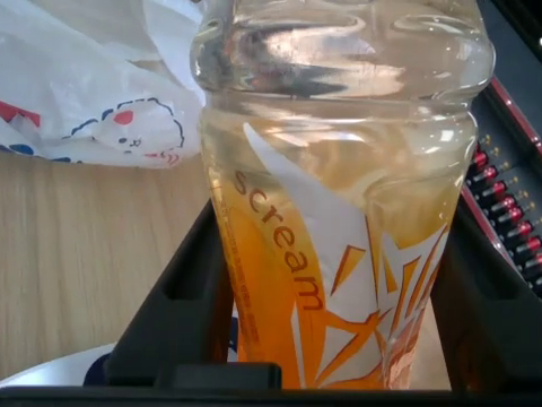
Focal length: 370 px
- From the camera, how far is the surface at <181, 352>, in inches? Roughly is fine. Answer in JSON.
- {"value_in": 3}
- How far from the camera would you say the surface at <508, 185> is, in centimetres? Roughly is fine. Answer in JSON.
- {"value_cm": 171}
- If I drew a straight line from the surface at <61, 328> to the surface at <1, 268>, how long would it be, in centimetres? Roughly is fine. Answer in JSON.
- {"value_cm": 3}
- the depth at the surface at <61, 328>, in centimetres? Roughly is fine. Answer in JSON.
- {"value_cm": 17}
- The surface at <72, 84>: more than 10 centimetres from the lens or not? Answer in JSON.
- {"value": true}
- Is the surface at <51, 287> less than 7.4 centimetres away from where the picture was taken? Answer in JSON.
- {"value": false}
